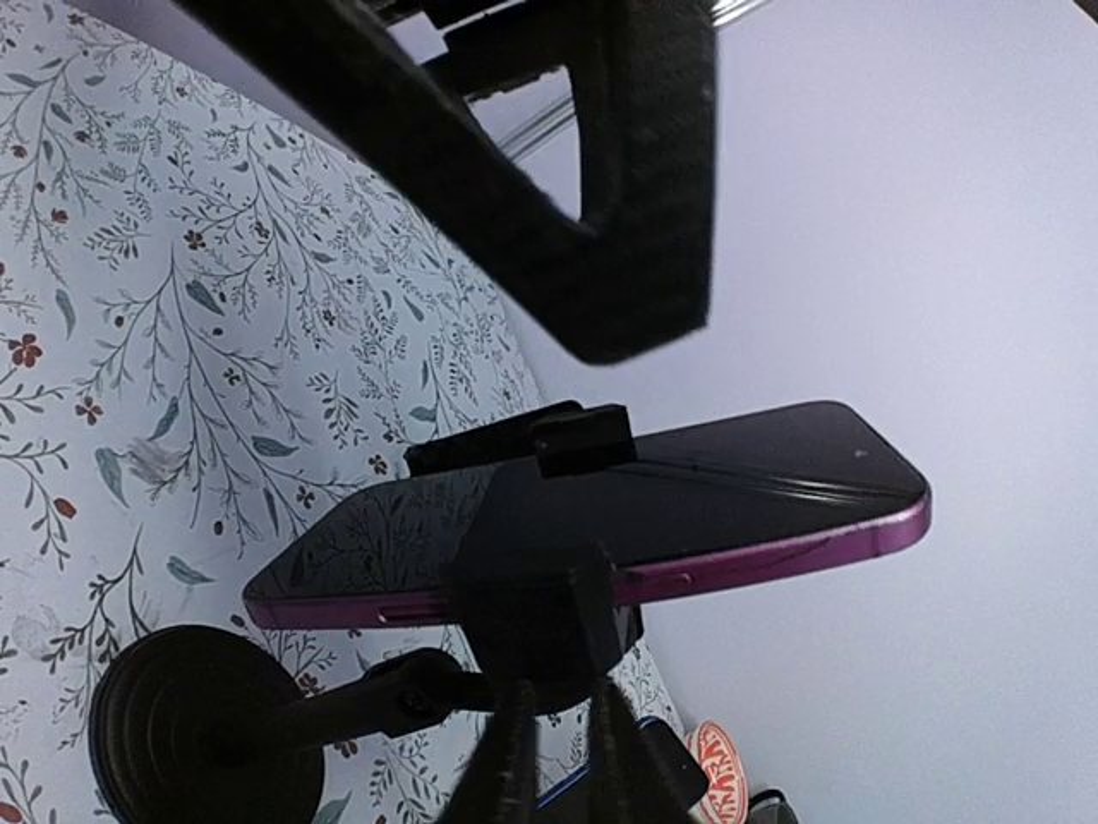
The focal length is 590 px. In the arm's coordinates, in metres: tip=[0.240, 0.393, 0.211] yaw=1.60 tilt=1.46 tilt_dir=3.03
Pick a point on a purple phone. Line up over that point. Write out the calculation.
Purple phone: at (795, 490)
Where the gripper would land: (172, 791)
Gap right in the picture ≈ 0.005 m
Gap up in the picture ≈ 0.026 m
Picture right, in the arm's axes = (cos(yaw), sin(yaw)) = (cos(1.60), sin(1.60)) = (-0.029, 1.000)
Picture up, in the arm's axes = (-sin(yaw), cos(yaw)) = (-1.000, -0.029)
Move = gap right · picture right + gap up · picture up = 0.005 · (-0.029, 1.000) + 0.026 · (-1.000, -0.029) = (-0.026, 0.004) m
New position = tip + move = (0.240, 0.393) + (-0.026, 0.004) = (0.214, 0.397) m
Distance to move = √((-0.026)² + 0.004²) = 0.026 m
Lined up before the move (within 0.02 m)? 0.026 ≥ 0.02, so no
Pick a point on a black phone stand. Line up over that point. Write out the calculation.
Black phone stand: at (203, 730)
Where the gripper would land: (172, 791)
Gap right in the picture ≈ 0.005 m
Gap up in the picture ≈ 0.031 m
Picture right, in the arm's axes = (cos(yaw), sin(yaw)) = (cos(1.60), sin(1.60)) = (-0.029, 1.000)
Picture up, in the arm's axes = (-sin(yaw), cos(yaw)) = (-1.000, -0.029)
Move = gap right · picture right + gap up · picture up = 0.005 · (-0.029, 1.000) + 0.031 · (-1.000, -0.029) = (-0.031, 0.004) m
New position = tip + move = (0.240, 0.393) + (-0.031, 0.004) = (0.209, 0.397) m
Distance to move = √((-0.031)² + 0.004²) = 0.031 m
Lined up before the move (within 0.02 m)? 0.031 ≥ 0.02, so no
